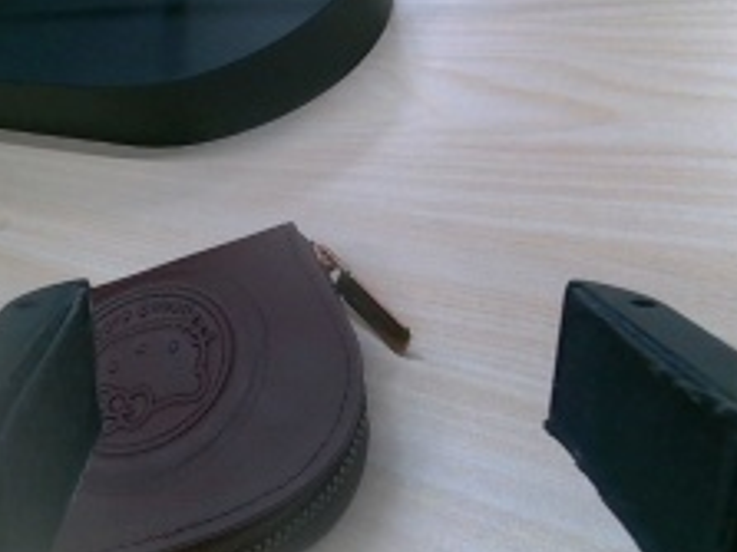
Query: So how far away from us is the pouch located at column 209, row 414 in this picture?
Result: 16.0 cm
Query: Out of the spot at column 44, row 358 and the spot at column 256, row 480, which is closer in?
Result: the spot at column 44, row 358
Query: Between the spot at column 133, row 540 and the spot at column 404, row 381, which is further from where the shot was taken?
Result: the spot at column 404, row 381
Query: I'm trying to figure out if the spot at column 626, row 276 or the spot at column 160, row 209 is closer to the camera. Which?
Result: the spot at column 626, row 276
